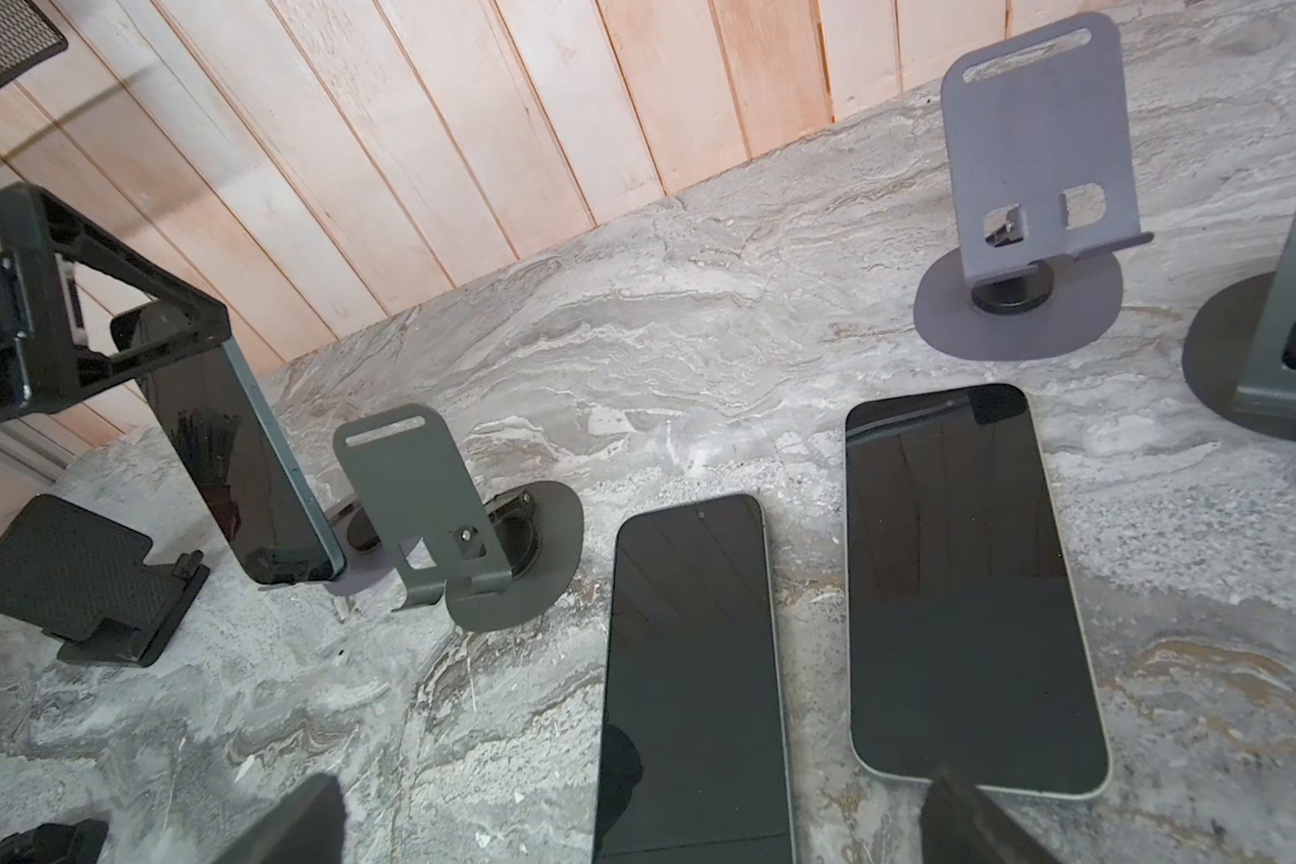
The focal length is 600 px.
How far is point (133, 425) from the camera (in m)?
0.688
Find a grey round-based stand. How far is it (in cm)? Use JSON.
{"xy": [1040, 332], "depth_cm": 26.9}
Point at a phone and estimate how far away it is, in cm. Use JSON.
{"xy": [693, 799], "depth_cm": 20.9}
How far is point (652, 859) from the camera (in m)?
0.203
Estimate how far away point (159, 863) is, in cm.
29.6
